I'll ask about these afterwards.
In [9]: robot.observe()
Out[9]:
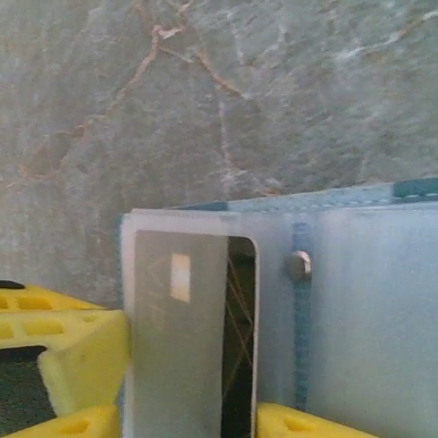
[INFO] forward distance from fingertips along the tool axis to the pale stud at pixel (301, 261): 1.1 cm
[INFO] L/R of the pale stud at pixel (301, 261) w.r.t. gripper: Right
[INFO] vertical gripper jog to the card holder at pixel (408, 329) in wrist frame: 2.9 cm up
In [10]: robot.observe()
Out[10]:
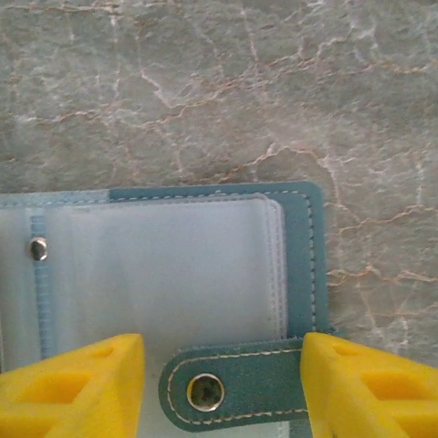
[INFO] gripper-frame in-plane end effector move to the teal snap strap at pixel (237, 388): 0.3 cm right, 0.7 cm down
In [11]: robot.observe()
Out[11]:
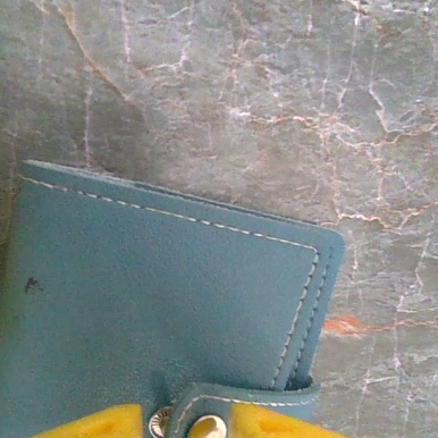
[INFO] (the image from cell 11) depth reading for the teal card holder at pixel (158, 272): 9.4 cm
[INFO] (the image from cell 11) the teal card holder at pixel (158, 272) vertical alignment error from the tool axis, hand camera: 2.8 cm up
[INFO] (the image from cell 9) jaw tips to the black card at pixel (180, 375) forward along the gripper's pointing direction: 1.8 cm
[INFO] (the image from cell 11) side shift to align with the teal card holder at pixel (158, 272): 0.6 cm left
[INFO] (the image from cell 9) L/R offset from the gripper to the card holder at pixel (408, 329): 3.7 cm right
